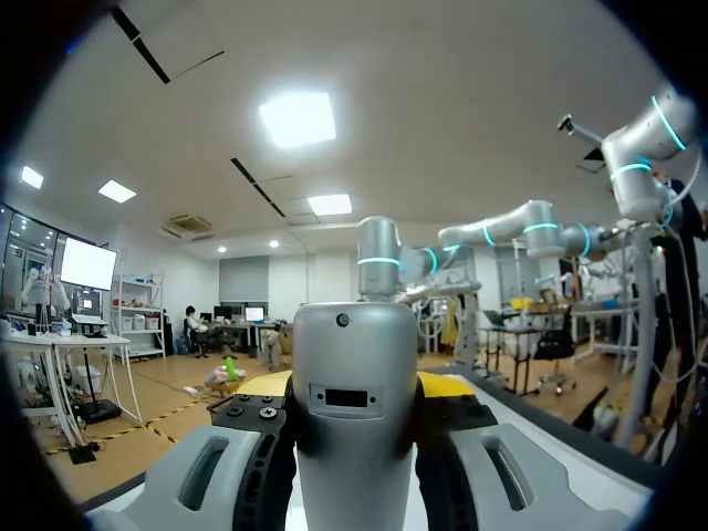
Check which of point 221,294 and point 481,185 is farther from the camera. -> Point 221,294
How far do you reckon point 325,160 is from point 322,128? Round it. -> Around 0.6 meters
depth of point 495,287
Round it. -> Around 4.6 meters
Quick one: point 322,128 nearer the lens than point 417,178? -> Yes
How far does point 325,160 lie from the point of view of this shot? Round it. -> Around 2.4 meters
